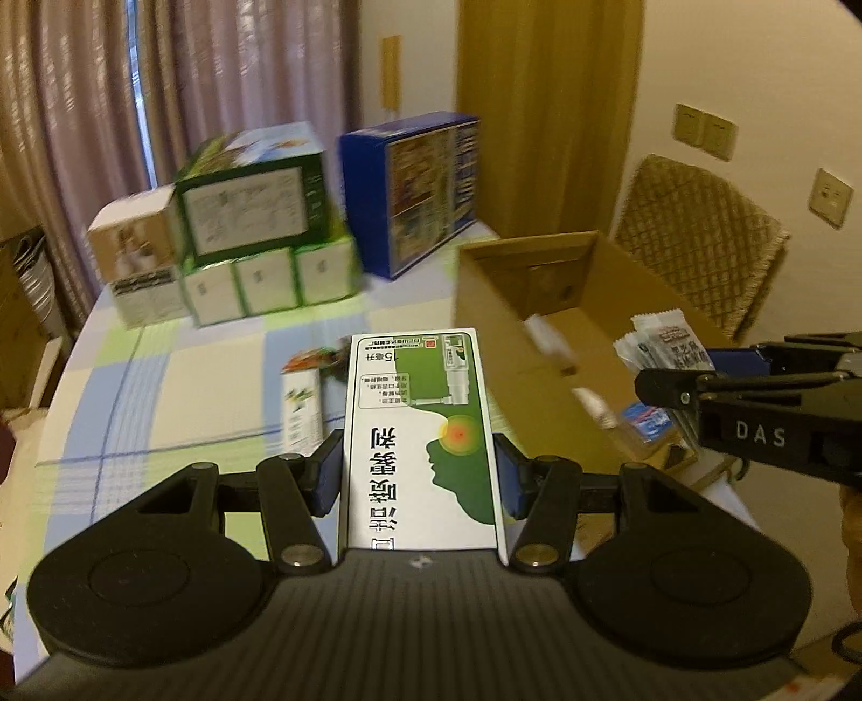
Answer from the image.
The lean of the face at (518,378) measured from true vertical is 4 deg.
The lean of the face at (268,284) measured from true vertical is 1 deg.
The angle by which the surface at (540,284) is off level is 90 deg.
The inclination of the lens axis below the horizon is 42 deg.
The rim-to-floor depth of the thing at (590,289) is 5.0 inches.
